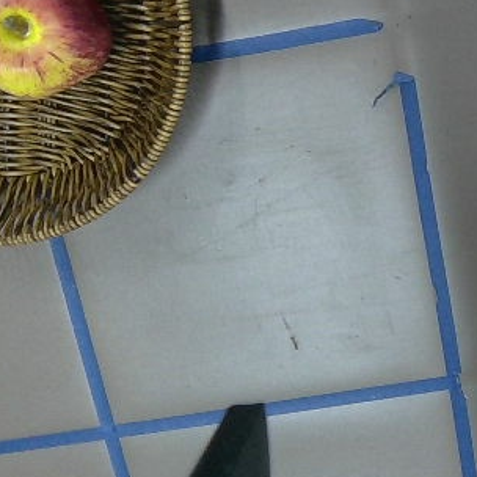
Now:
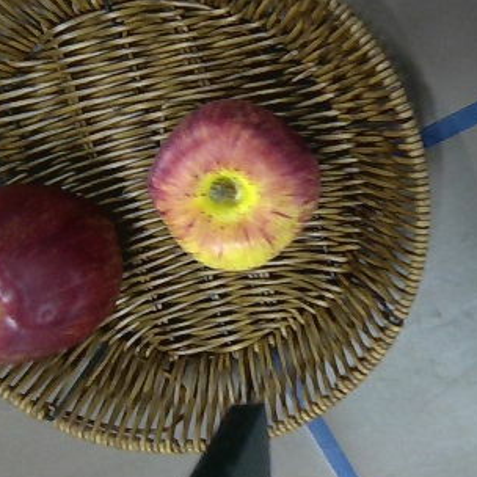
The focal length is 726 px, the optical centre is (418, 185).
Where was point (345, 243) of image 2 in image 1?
[123, 115]
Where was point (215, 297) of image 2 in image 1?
[6, 127]
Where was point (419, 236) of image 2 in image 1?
[170, 116]
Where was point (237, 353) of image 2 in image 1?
[11, 179]
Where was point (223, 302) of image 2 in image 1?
[11, 133]
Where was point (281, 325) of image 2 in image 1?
[53, 166]
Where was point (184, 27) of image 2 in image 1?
out of view
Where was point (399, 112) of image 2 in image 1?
[180, 15]
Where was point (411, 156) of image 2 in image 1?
[181, 52]
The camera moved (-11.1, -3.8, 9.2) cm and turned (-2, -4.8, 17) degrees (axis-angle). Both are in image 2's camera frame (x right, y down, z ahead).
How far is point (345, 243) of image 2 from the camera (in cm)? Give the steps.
Same point in image 1: (123, 115)
Lens distortion: small
With the camera's turn undone = (123, 115) rotated by (2, 4.8, -17) degrees = (179, 170)
Disparity in x = 179 − 345 = -166 px
Pixels from centre = 179 − 418 = -239 px
Depth = (focal length × move right − pixels from centre × move ahead) / disparity = (726 × (-11.1) − (-239) × 9.2) / (-166) = (-8058.6 − (-2198.8)) / (-166) = -5859.8 / (-166) = 35.3 cm
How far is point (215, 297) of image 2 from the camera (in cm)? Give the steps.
Same point in image 1: (6, 127)
Lens distortion: small
With the camera's turn undone = (6, 127) rotated by (2, 4.8, -17) degrees = (79, 214)
Disparity in x = 79 − 215 = -136 px
Pixels from centre = 79 − 418 = -339 px
Depth = (focal length × move right − pixels from centre × move ahead) / disparity = (726 × (-11.1) − (-339) × 9.2) / (-136) = (-8058.6 − (-3118.8)) / (-136) = -4939.8 / (-136) = 36.3 cm
